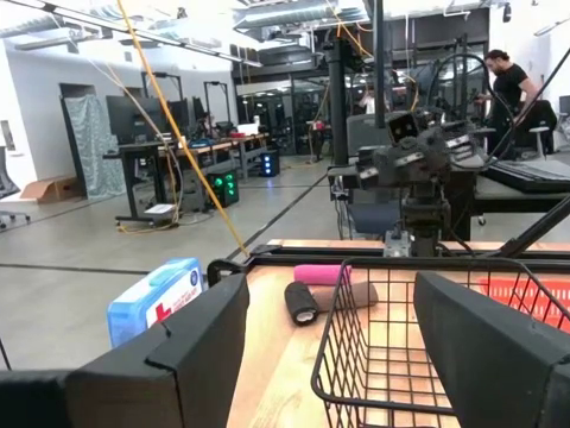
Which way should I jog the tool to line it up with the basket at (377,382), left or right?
Right
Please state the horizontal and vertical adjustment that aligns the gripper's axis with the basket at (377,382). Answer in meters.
Right 0.086 m, then down 0.290 m
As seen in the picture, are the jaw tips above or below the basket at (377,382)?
Above
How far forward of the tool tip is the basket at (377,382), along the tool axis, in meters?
0.272 m
